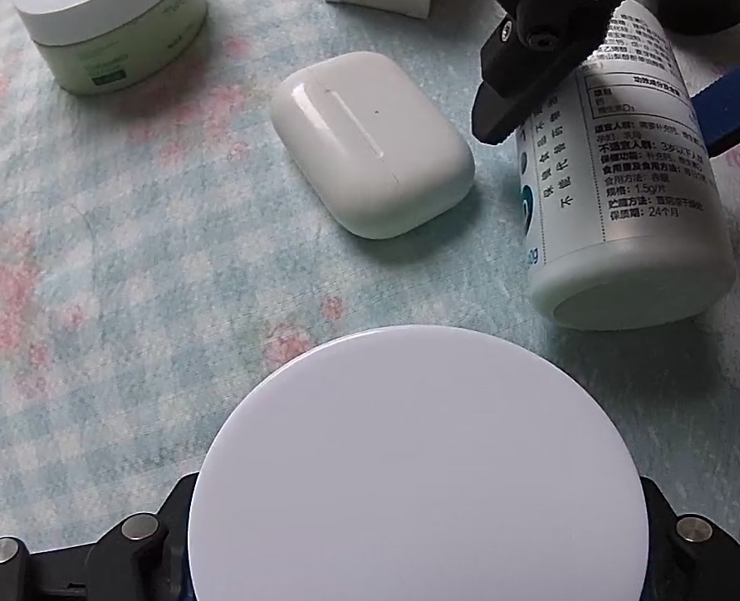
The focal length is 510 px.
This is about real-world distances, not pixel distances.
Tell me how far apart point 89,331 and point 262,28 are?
0.118 m

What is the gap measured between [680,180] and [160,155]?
144 millimetres

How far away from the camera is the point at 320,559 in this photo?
0.209 feet

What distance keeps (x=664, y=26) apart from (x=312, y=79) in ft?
0.486

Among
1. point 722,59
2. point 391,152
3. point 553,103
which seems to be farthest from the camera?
point 722,59

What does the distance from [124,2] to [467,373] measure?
0.499 feet

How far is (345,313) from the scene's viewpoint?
0.133 metres

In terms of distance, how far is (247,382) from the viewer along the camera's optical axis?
5.05 inches

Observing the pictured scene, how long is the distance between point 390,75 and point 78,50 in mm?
107

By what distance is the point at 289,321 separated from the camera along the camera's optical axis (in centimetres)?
13.3

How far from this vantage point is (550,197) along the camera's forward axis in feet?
0.336

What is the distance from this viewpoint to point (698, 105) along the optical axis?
0.115 m

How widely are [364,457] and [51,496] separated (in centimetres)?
11.1

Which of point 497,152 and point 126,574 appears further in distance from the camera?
point 497,152

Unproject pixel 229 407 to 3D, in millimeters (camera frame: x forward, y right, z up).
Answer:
(126, -36, -27)

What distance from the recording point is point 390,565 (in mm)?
63

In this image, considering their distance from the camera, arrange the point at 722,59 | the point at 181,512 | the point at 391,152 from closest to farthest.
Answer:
the point at 181,512
the point at 391,152
the point at 722,59

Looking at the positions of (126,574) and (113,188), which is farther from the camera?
(113,188)

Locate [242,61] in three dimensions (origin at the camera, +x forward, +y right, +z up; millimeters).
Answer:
(159, -45, 81)

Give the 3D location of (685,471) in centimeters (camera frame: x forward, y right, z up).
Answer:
(11.6, 8.6, -4.8)

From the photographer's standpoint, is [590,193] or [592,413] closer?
[592,413]

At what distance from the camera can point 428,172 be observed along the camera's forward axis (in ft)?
0.418

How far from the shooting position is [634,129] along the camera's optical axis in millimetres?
93
